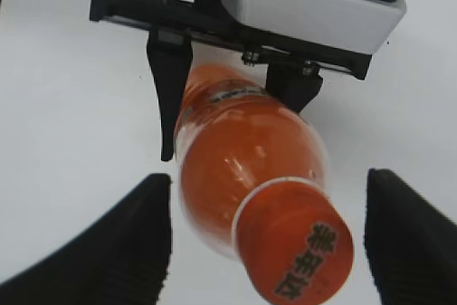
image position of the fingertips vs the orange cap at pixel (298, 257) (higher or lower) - higher
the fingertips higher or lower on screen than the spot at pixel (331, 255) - higher
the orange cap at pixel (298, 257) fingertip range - 15 mm
